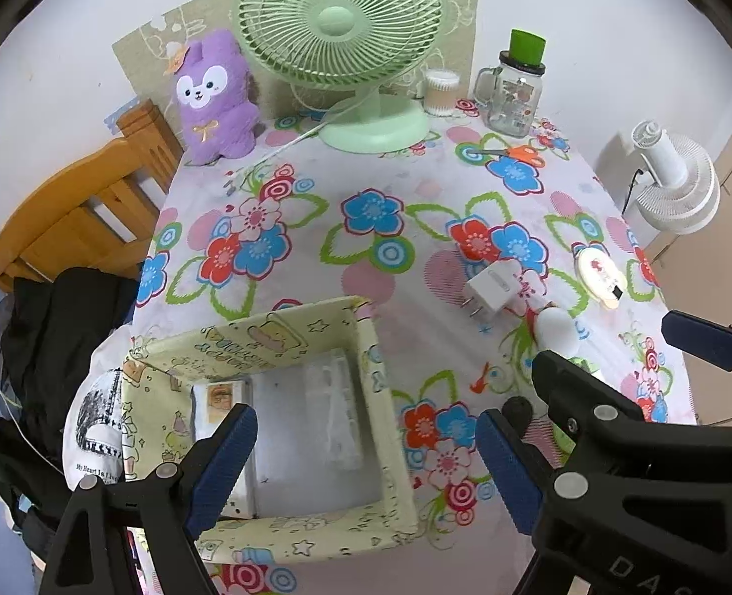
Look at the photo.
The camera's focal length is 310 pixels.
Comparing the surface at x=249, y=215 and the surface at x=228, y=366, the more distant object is the surface at x=249, y=215.
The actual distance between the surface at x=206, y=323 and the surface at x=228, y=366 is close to 10.1cm.
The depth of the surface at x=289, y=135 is 45.1cm.
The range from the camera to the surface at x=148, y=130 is 37.9cm.
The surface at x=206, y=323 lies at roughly 30.4cm from the camera.
